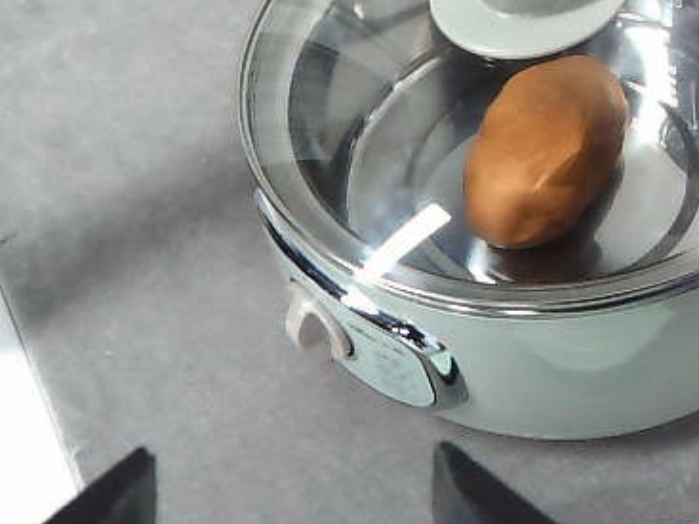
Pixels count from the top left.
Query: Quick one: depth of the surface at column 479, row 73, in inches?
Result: 18.0 in
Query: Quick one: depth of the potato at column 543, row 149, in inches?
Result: 14.1 in
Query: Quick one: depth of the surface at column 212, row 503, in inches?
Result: 16.5 in
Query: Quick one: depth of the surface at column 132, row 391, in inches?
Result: 18.2 in
